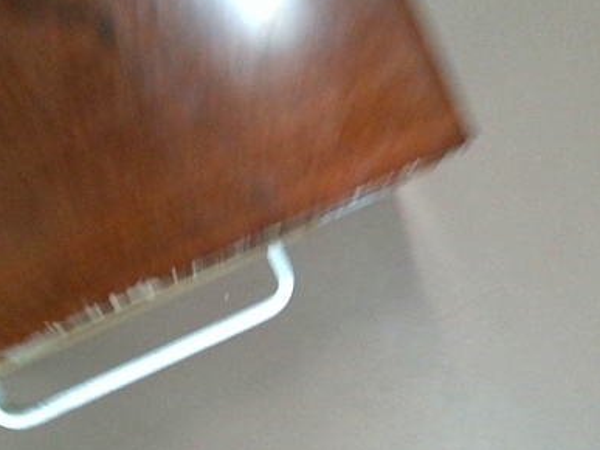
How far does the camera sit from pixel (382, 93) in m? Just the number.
0.238
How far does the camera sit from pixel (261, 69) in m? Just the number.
0.237
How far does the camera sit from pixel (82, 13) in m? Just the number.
0.237
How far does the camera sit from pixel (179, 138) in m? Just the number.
0.236
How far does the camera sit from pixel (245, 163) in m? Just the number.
0.236
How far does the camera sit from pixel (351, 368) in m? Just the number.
0.446
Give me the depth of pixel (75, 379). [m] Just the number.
0.445
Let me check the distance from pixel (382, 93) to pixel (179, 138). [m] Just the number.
0.081
